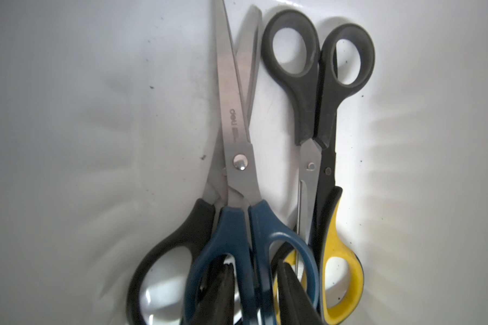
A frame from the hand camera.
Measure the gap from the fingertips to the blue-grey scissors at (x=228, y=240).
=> roughly 29 mm
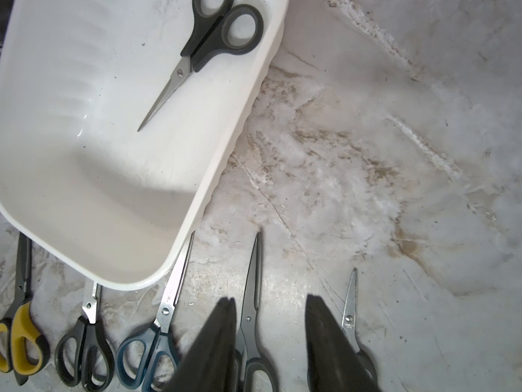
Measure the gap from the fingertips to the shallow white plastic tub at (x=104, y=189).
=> roughly 225 mm
